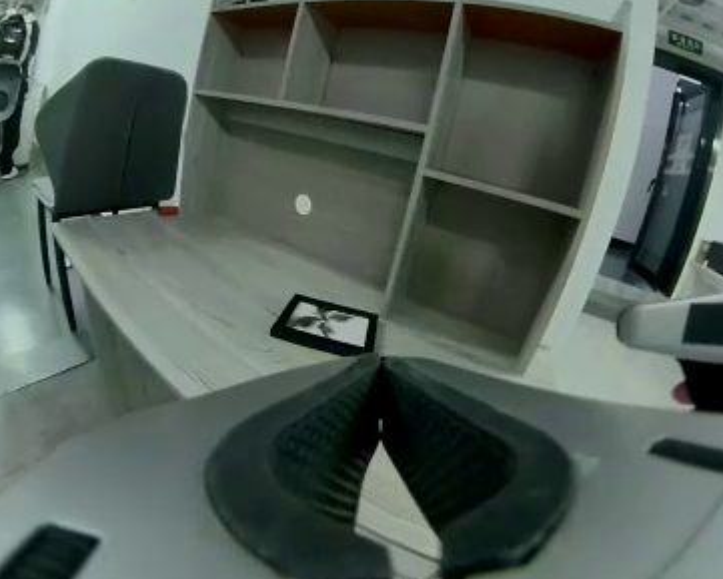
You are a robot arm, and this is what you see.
closer to viewer the point at (x=465, y=137) vs the point at (x=619, y=263):
the point at (x=465, y=137)
depth reading for the point at (x=637, y=251):
110.7 inches
less depth (the point at (x=365, y=173) vs the point at (x=281, y=383)):
the point at (x=281, y=383)
